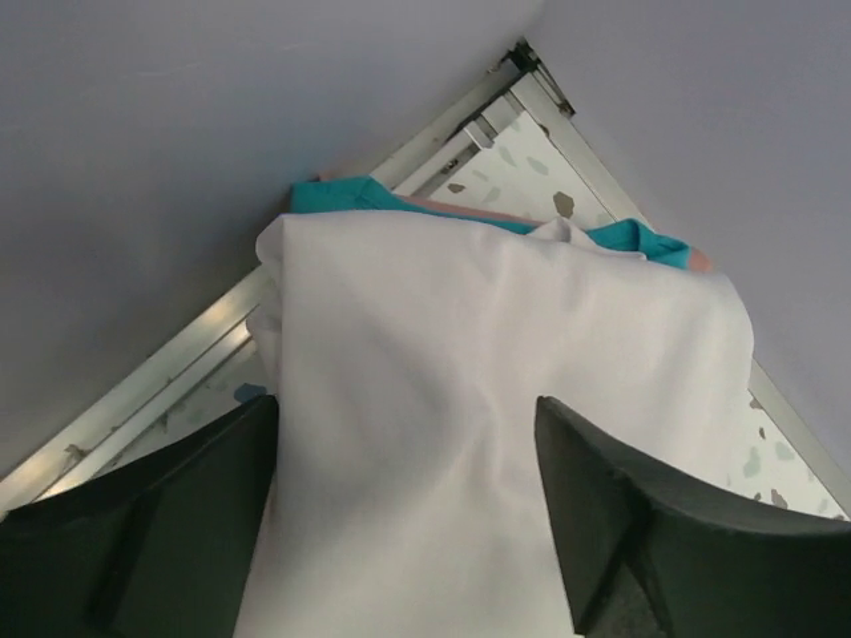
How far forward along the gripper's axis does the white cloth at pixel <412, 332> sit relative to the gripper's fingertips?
1 in in the pointing direction.

